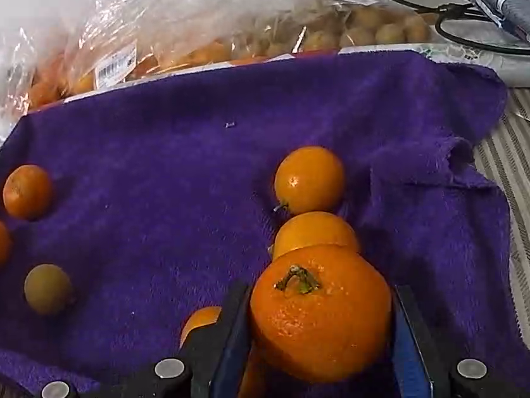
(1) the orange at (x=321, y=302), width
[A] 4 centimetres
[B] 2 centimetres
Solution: [A] 4 centimetres
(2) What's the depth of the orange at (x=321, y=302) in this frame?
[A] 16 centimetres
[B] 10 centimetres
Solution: [B] 10 centimetres
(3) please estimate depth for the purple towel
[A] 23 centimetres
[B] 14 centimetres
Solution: [A] 23 centimetres
